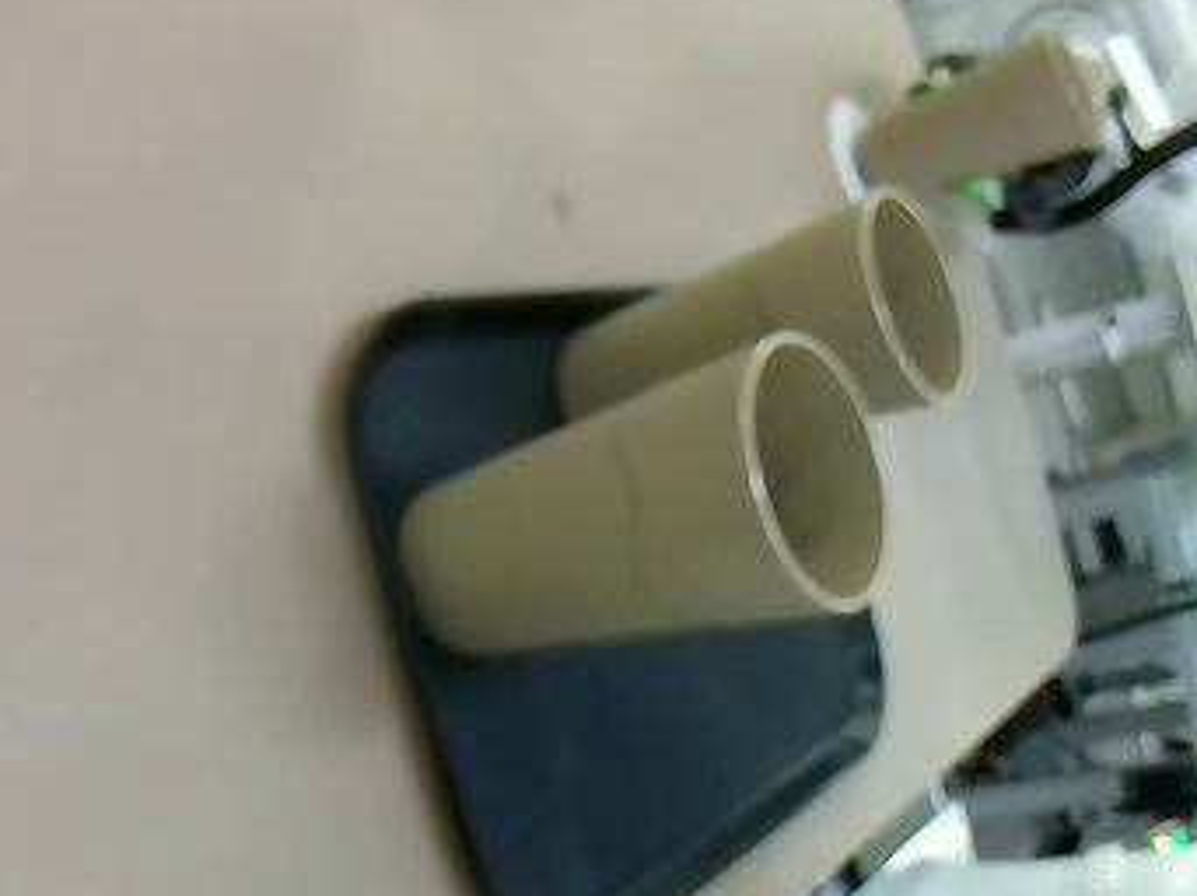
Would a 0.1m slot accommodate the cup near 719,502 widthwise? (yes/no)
Yes
